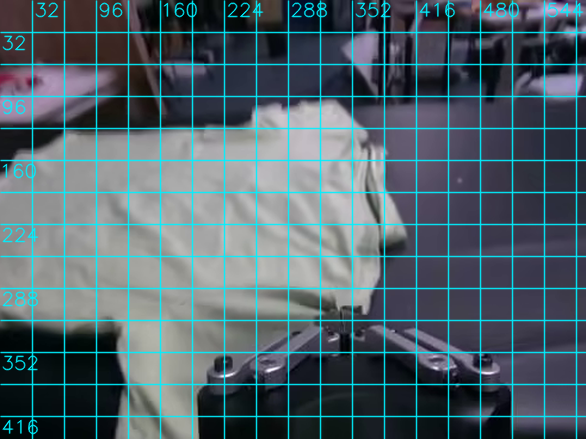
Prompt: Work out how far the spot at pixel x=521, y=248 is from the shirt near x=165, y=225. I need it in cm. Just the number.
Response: 35.6

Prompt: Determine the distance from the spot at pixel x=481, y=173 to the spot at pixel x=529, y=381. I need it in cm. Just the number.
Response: 28.4

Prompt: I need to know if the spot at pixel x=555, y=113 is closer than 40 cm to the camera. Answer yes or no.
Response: No

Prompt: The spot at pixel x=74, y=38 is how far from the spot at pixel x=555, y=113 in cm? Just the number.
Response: 162.3

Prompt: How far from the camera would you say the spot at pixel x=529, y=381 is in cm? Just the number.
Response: 24.2

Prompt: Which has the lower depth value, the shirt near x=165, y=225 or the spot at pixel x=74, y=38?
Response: shirt near x=165, y=225

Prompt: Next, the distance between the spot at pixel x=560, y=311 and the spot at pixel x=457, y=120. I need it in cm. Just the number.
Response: 40.0

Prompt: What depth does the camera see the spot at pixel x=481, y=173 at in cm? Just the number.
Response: 46.3

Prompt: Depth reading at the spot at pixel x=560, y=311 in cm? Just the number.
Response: 28.3

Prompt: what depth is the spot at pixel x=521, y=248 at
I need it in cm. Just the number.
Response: 34.6

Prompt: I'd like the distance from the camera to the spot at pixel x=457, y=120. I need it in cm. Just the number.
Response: 60.6

